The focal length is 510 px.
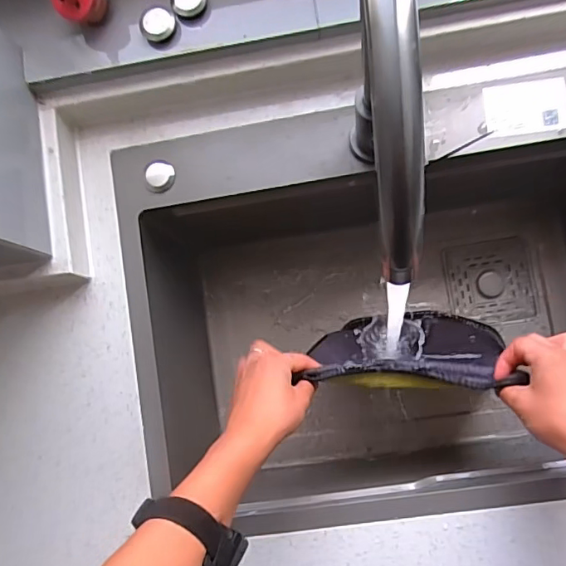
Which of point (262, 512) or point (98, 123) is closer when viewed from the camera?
point (262, 512)

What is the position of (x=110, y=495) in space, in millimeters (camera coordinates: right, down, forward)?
(-190, 235, 553)

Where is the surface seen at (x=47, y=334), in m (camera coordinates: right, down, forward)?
(-0.267, 0.060, 0.593)

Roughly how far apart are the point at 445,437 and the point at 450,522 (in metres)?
0.20

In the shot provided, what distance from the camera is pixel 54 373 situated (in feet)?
1.92

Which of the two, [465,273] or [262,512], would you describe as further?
[465,273]

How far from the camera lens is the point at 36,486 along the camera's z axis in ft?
1.88

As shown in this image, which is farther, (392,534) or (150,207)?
(150,207)

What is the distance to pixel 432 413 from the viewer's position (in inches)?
27.31

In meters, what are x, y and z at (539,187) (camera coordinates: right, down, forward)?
(0.378, -0.139, 0.734)

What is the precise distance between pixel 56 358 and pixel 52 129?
251mm

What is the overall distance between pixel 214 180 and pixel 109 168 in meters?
0.12

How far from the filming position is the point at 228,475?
39.6 cm

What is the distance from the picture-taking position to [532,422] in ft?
1.41

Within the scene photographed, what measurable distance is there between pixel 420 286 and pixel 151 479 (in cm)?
45.4

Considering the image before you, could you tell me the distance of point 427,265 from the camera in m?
0.75

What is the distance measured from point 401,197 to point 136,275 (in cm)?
40.7

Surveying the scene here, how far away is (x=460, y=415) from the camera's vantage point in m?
0.69

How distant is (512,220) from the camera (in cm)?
74.5

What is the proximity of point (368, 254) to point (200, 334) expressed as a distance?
0.895 ft

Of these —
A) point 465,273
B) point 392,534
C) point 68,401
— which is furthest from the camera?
point 465,273

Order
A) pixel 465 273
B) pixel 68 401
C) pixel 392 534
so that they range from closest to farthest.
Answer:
pixel 392 534, pixel 68 401, pixel 465 273

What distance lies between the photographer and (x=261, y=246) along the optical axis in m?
0.76
